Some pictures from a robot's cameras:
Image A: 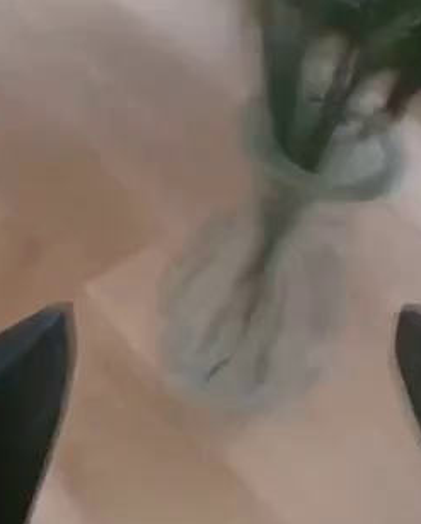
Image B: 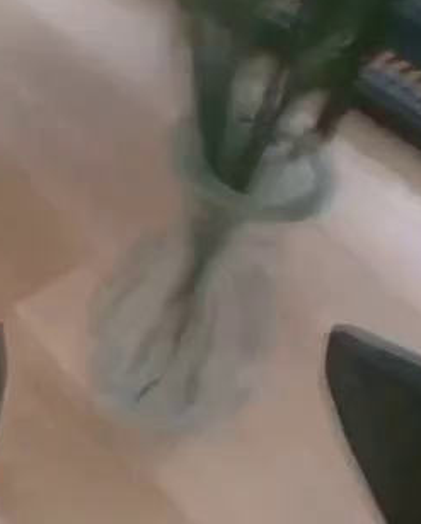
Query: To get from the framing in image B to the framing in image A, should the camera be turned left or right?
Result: Left
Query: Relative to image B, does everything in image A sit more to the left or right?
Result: Right
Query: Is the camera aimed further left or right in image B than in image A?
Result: Right
